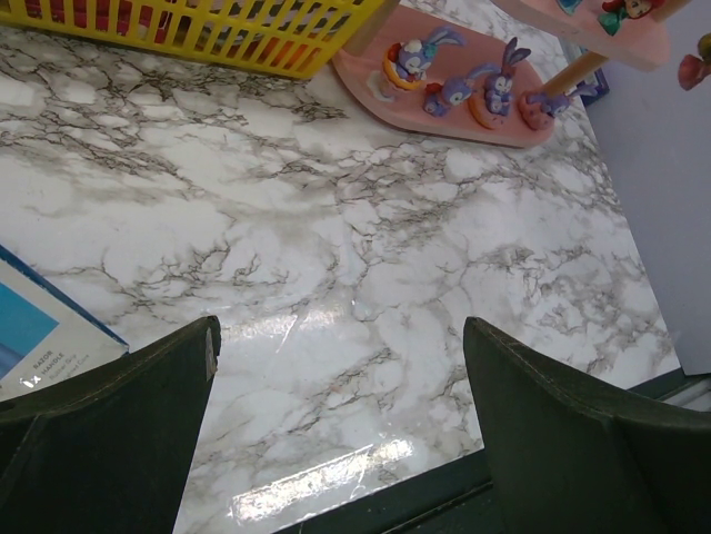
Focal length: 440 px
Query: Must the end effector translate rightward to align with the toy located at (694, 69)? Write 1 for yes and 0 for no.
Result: 1
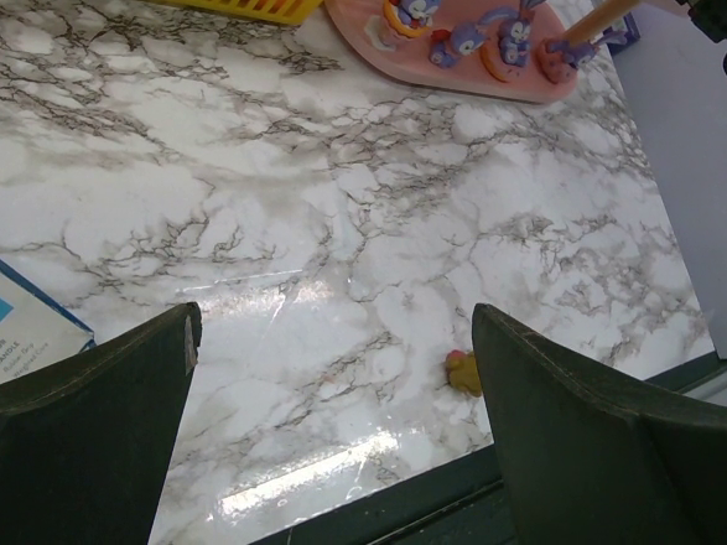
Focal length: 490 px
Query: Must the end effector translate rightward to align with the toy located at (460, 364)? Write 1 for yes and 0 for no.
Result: 1
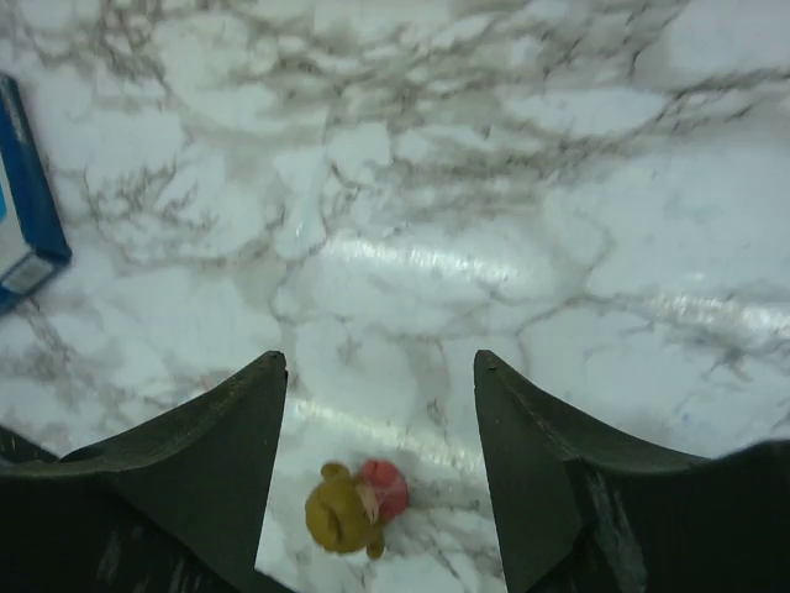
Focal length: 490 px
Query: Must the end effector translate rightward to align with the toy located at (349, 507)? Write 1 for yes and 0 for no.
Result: 0
